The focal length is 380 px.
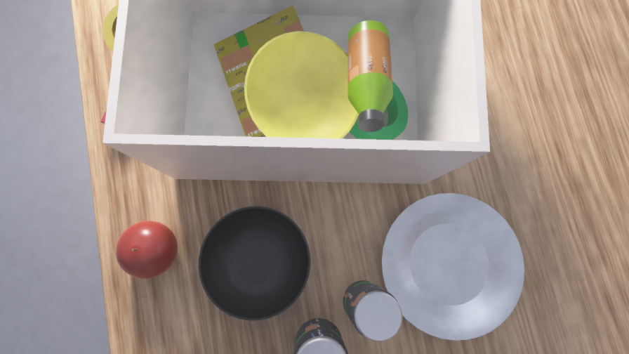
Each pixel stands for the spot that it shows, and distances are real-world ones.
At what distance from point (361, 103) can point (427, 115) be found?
17.0 centimetres

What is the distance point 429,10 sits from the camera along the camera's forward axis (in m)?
0.580

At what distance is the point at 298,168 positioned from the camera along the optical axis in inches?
19.87

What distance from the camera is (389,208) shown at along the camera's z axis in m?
0.608

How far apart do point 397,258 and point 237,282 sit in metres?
0.245

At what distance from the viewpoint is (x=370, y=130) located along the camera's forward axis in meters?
0.466

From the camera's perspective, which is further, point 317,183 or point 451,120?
point 317,183

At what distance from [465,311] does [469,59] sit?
1.210 ft

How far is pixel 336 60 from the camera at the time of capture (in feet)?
1.747

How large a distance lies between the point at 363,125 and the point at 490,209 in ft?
0.906

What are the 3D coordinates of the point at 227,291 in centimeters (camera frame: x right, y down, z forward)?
(-12.7, 16.8, 56.2)

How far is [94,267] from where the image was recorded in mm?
1391

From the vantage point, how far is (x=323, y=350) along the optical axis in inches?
18.03

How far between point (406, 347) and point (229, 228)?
32.0 centimetres

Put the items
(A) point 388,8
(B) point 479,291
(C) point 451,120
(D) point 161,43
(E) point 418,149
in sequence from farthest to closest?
(A) point 388,8 → (B) point 479,291 → (D) point 161,43 → (C) point 451,120 → (E) point 418,149

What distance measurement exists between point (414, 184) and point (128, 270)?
17.30 inches

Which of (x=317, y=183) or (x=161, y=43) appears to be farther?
(x=317, y=183)

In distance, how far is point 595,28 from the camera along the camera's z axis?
67.1 centimetres

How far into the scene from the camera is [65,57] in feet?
5.008

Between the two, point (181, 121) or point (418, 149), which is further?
point (181, 121)

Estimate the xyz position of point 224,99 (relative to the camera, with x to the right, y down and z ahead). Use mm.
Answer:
(-147, -128, 630)

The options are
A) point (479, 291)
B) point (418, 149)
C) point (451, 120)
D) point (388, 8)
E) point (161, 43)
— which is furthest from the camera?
point (388, 8)

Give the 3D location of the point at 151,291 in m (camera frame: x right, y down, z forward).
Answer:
(-0.245, 0.172, 0.578)
